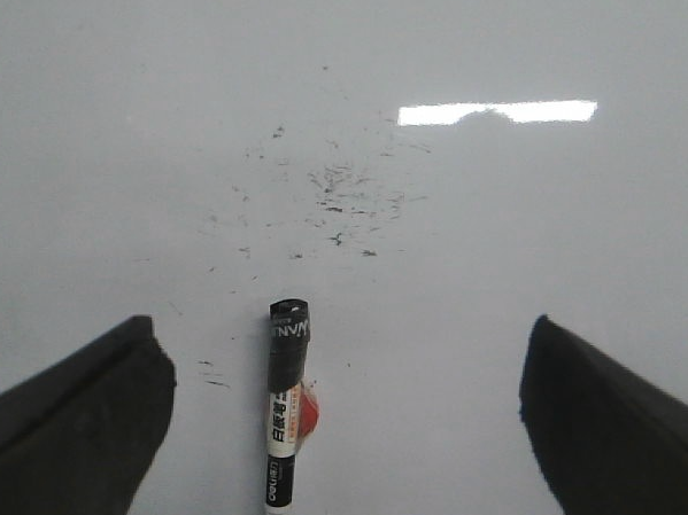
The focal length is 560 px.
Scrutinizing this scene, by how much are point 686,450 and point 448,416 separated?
272 millimetres

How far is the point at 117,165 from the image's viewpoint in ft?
1.030

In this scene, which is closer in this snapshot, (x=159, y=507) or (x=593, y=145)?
(x=593, y=145)

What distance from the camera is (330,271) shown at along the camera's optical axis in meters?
0.320

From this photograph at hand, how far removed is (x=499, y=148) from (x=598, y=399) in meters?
0.232

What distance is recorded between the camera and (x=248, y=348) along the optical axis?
33.3 cm

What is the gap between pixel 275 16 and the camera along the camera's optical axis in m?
0.292

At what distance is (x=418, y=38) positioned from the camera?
11.44 inches

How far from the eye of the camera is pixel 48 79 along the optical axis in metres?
0.307

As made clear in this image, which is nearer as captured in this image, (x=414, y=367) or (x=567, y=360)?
(x=567, y=360)

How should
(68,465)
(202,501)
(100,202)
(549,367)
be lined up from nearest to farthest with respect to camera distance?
(68,465) → (549,367) → (100,202) → (202,501)

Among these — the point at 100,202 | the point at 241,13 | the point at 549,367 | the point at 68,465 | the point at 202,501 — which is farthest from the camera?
the point at 202,501

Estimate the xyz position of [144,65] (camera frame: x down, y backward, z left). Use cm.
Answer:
(-10.3, -30.2, 10.7)

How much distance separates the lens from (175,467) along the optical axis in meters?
0.353

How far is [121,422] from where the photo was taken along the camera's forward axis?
89 millimetres

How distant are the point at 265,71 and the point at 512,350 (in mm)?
206

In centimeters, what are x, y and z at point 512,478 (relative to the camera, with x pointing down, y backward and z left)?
(13.0, -33.8, -9.9)

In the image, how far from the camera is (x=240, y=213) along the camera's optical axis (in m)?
0.316

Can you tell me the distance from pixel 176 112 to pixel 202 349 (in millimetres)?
136

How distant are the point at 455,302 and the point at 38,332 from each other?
244mm

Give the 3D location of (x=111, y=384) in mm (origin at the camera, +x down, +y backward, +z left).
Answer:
(19, -86, 35)

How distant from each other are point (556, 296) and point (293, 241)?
0.492ft

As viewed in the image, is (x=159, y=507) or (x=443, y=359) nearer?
(x=443, y=359)
